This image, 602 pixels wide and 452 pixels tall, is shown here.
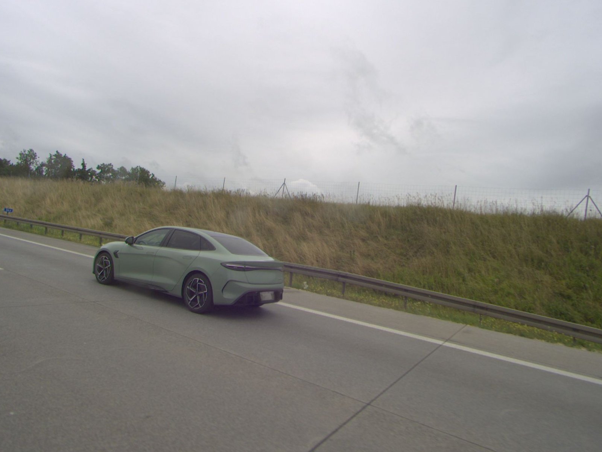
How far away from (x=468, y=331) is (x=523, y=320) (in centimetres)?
189

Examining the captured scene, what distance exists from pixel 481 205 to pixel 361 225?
18.1ft

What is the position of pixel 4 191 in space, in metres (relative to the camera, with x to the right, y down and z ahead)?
(-32.21, -3.63, 39.82)

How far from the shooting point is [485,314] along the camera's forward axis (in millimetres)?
9635

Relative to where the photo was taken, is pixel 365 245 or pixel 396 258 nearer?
pixel 396 258

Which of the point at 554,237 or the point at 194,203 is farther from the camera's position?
the point at 194,203

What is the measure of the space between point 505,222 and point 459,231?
1978 mm

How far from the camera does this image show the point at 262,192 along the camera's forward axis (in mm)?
24416

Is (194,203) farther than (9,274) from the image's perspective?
Yes

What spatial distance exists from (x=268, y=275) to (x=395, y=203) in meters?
14.2

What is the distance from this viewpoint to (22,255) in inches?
425

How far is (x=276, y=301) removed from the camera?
5766mm

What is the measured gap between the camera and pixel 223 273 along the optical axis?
6283mm

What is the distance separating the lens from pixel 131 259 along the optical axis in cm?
756

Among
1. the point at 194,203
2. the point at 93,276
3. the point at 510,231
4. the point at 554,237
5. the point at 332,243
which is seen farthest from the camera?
the point at 194,203

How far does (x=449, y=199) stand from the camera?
18161 millimetres

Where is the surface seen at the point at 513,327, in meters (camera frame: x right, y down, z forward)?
(5.29, 2.42, 9.30)

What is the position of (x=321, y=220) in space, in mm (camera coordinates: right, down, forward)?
(1092, -274, 19796)

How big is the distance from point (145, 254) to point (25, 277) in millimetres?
2648

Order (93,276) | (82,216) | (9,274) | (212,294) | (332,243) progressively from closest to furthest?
(212,294)
(9,274)
(93,276)
(332,243)
(82,216)

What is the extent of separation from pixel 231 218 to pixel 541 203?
623 inches

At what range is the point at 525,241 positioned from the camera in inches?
578

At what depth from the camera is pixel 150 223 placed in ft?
80.5
